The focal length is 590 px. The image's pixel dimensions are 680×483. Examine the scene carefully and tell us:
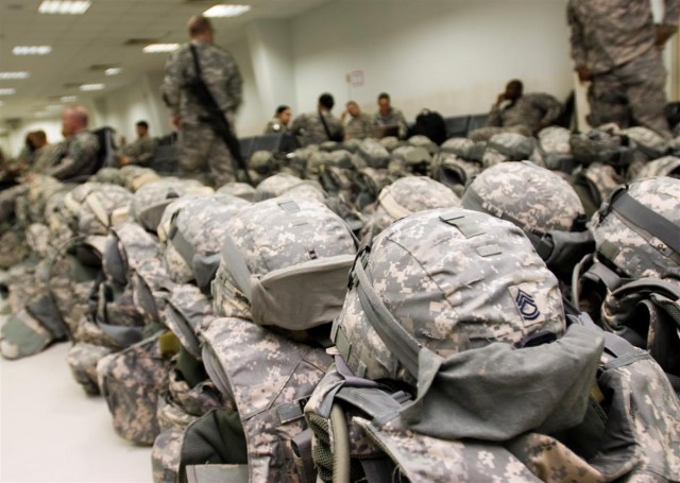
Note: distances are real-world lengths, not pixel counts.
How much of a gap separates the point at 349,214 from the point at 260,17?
8773mm

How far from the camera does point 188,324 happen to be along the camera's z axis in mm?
1966

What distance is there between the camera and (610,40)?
4148mm

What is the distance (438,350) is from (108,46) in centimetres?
1134

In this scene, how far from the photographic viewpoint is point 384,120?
8.41m

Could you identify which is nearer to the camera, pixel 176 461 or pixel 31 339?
pixel 176 461

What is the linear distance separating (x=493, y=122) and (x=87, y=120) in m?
4.45

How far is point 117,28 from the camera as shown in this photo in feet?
30.7

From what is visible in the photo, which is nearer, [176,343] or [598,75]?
[176,343]

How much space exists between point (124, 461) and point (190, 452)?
1.01 m

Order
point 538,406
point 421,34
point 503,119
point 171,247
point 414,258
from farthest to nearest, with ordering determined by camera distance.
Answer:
point 421,34, point 503,119, point 171,247, point 414,258, point 538,406

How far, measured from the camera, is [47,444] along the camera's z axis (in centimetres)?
267

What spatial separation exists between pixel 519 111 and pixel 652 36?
2.65m

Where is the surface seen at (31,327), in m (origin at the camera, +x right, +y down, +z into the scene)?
(-2.06, 0.57, 3.91)

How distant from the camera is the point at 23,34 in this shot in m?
9.17

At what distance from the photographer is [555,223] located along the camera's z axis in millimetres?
1780

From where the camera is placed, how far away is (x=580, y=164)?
3.08m

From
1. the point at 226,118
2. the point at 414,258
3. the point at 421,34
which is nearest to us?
the point at 414,258

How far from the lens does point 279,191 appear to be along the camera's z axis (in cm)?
316

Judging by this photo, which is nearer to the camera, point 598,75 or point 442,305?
point 442,305

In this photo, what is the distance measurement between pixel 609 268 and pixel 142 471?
1893 mm

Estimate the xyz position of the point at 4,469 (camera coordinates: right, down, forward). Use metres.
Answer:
(-1.44, 0.98, 2.51)

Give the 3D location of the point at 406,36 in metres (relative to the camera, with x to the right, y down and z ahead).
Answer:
(1.03, -3.17, 9.05)
